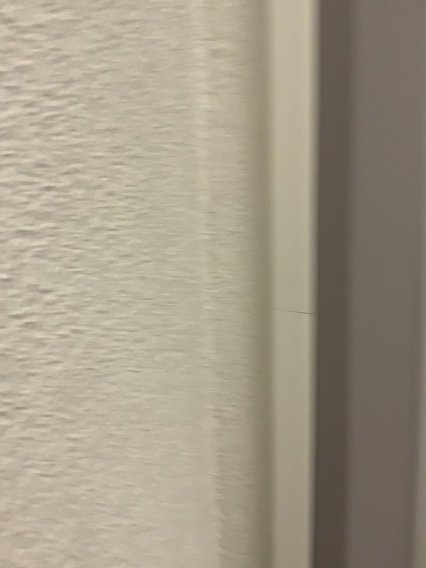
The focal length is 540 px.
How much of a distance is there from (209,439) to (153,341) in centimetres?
14

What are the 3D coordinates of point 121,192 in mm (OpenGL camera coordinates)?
(-53, 53, -313)

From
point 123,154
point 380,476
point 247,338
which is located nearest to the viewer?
point 123,154

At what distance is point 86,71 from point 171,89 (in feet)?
0.39

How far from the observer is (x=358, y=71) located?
0.40m

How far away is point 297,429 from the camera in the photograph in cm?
44

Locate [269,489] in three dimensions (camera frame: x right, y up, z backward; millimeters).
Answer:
(52, -187, -494)

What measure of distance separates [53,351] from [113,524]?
111 mm

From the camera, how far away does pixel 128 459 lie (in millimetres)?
323

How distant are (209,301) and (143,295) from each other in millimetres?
117

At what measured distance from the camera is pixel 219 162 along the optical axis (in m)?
0.46

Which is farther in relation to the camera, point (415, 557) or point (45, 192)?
point (415, 557)

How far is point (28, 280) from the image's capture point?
0.77 feet

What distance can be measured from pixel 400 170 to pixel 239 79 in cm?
15

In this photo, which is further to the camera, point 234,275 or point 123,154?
point 234,275

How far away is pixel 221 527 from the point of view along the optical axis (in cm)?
52

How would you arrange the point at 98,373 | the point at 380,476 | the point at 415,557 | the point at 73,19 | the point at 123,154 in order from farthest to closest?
the point at 415,557 > the point at 380,476 > the point at 123,154 > the point at 98,373 > the point at 73,19

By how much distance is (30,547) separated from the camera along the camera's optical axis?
0.23 metres

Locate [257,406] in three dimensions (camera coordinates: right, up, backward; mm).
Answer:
(39, -109, -481)

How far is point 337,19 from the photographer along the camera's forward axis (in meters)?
0.37

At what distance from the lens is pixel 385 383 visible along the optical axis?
0.47 m

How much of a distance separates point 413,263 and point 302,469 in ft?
0.68

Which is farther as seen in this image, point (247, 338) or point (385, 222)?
point (247, 338)
